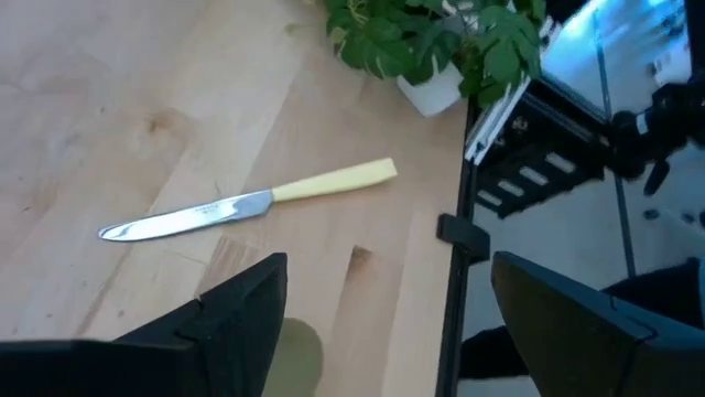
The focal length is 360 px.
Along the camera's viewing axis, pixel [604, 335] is 6 cm out.
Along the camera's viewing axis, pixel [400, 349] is 26 cm out.
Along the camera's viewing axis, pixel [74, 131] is 23 cm out.
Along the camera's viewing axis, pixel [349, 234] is 28 cm out.
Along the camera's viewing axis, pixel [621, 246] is 193 cm out.
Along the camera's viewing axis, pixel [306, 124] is 30 cm out.
